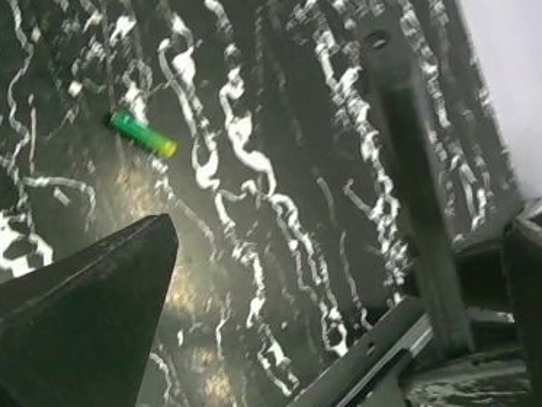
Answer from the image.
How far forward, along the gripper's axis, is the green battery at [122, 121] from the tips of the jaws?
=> around 15.7 cm
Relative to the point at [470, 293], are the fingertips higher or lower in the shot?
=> higher
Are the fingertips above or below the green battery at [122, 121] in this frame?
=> below
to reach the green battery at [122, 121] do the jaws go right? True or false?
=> false
